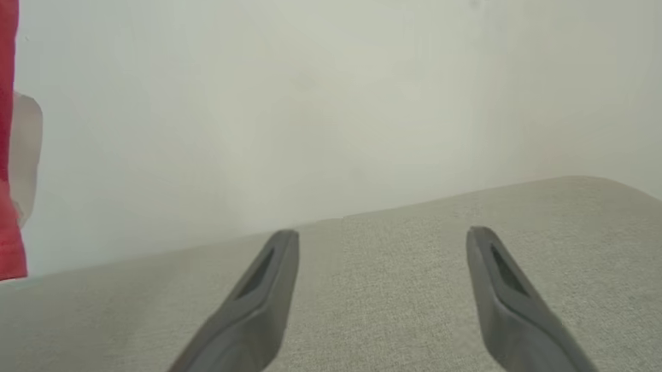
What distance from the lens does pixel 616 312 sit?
0.243 metres

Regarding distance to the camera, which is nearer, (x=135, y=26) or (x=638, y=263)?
(x=638, y=263)

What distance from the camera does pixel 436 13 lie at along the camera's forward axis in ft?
1.814

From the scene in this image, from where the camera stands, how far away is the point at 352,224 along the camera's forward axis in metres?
0.439

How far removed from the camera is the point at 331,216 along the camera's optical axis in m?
0.636

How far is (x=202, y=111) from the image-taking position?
0.597 m

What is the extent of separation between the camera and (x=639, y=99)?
0.569 m

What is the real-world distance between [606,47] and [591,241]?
371mm

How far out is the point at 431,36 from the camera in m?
0.561

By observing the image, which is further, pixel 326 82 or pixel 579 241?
pixel 326 82

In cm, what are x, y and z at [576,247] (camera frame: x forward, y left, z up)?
(32.1, -20.4, -5.0)

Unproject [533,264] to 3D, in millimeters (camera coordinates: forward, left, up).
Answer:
(307, -159, -61)

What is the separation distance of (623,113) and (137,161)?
2.285 ft

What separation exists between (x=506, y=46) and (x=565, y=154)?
0.613ft

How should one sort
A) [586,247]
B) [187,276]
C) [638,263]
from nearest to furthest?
1. [638,263]
2. [586,247]
3. [187,276]

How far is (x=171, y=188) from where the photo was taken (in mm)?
629

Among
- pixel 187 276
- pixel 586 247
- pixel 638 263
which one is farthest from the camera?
pixel 187 276

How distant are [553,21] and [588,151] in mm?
197

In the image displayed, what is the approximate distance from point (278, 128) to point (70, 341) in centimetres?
35.1

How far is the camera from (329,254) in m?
0.385

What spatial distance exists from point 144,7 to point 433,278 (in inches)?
18.91

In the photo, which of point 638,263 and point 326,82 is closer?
point 638,263

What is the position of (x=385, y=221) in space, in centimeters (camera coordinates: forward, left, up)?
(43.0, -5.7, -3.6)
